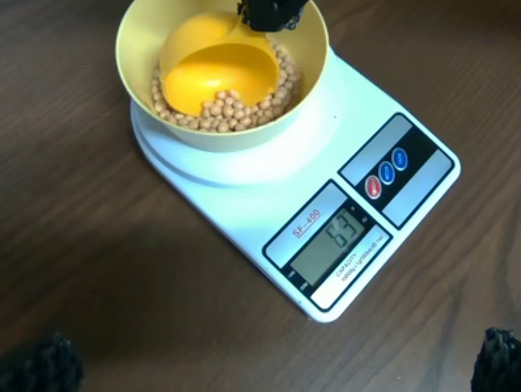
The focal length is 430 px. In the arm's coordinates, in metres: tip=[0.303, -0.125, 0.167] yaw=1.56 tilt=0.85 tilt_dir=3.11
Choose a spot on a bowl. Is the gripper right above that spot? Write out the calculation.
Bowl: at (142, 53)
Spot straight below the gripper: (270, 376)
Error right in the picture ~ -0.083 m
Error up in the picture ~ 0.183 m
Picture right, in the arm's axes = (cos(yaw), sin(yaw)) = (cos(1.56), sin(1.56)) = (0.011, 1.000)
Picture up, in the arm's axes = (-sin(yaw), cos(yaw)) = (-1.000, 0.011)
Move = error right * picture right + error up * picture up = -0.083 * (0.011, 1.000) + 0.183 * (-1.000, 0.011) = (-0.184, -0.081) m
Goal = tip + move = (0.303, -0.125) + (-0.184, -0.081) = (0.119, -0.206) m
Distance to move = sqrt((-0.184)**2 + (-0.081)**2) = 0.201 m
Lined up (within 0.02 m)? 0.201 >= 0.02, so no
